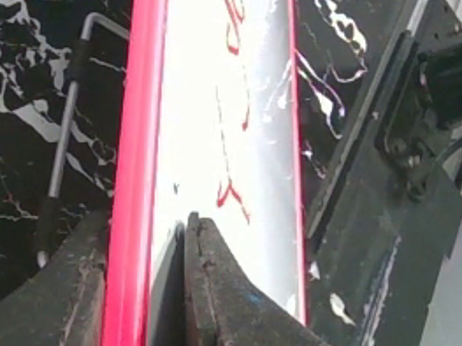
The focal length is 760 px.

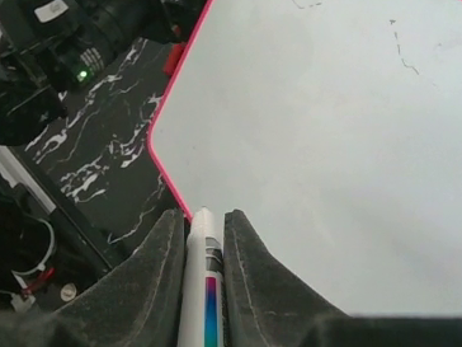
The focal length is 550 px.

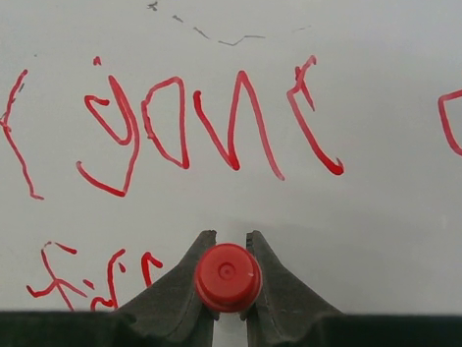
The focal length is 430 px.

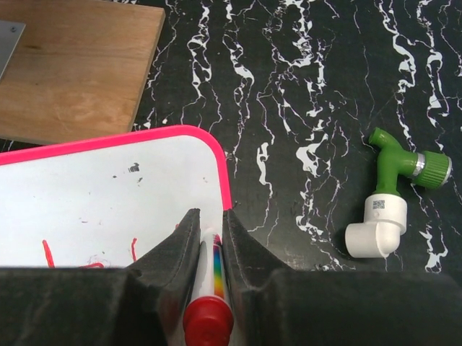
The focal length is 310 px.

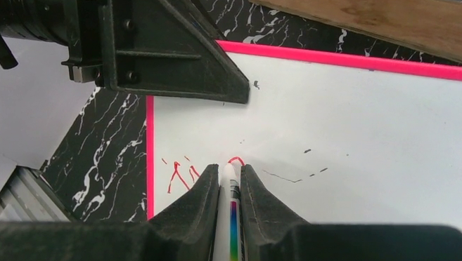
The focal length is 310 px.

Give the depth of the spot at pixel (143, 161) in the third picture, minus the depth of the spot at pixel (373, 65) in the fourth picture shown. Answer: -0.249 m.
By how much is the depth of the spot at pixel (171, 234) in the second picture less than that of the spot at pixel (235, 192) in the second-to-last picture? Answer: 0.225 m.
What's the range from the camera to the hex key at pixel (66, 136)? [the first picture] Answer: 0.369 m.
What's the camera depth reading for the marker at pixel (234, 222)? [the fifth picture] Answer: 0.110 m.
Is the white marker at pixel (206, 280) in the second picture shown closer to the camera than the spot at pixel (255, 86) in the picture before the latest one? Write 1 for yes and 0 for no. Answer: 1
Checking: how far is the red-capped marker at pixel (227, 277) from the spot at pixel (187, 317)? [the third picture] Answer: 0.023 m.
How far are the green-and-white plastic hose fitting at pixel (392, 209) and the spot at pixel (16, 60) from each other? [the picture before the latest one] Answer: 0.458 m.
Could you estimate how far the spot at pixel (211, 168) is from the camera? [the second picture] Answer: 0.488 m.
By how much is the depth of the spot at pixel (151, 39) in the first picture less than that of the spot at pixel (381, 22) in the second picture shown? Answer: 0.231 m.
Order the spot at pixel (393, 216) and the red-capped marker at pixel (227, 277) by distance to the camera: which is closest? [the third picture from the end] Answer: The red-capped marker at pixel (227, 277).
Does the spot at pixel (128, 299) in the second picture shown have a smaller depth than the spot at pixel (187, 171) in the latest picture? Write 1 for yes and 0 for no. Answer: 1
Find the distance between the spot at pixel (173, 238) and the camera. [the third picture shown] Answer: 0.181 m.
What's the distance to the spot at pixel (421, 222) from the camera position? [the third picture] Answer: 0.152 m.
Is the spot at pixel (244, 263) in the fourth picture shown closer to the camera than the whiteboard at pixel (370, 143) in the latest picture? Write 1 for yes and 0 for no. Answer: 1
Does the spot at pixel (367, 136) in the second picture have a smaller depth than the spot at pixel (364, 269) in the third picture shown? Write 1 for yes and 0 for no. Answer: 0
